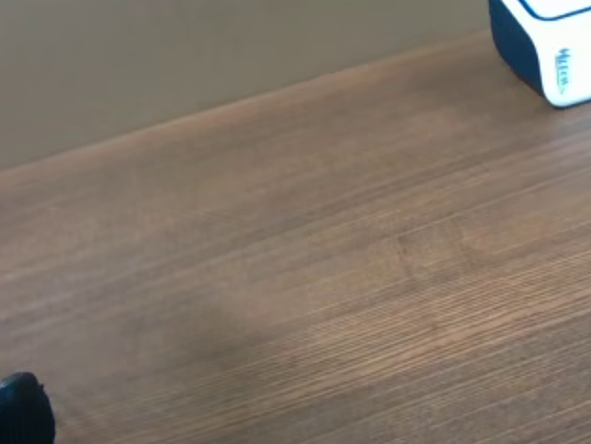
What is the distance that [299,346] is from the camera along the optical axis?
0.334 metres

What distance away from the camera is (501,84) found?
50.0 cm

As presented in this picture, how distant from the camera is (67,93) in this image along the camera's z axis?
59.3 centimetres

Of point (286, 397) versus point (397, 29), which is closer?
point (286, 397)

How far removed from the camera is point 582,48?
41.9 centimetres

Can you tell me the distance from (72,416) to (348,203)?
20.9 cm

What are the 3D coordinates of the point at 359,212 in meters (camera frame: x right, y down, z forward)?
(0.044, -0.007, 0.414)

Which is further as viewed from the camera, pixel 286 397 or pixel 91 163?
pixel 91 163

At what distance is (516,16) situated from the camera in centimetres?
44.0

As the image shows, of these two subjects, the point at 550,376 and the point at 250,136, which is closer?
the point at 550,376

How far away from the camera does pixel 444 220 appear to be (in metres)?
0.382

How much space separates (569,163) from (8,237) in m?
0.430

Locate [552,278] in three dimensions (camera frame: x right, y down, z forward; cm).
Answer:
(13.8, 3.1, 31.8)

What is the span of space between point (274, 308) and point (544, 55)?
0.872ft

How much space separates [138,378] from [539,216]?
249 mm

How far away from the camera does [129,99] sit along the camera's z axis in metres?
0.603

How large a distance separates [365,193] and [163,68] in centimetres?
26.7

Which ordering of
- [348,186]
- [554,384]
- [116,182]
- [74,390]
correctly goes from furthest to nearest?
[116,182] > [348,186] > [74,390] > [554,384]

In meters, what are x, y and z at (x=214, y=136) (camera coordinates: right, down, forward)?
(-0.072, -0.077, 0.563)

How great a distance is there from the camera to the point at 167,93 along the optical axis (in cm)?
60.4

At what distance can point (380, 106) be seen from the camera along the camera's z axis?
0.526 m

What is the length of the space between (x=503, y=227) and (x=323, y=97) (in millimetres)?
259

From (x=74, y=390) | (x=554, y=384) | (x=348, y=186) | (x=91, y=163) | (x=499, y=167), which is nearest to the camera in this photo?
(x=554, y=384)
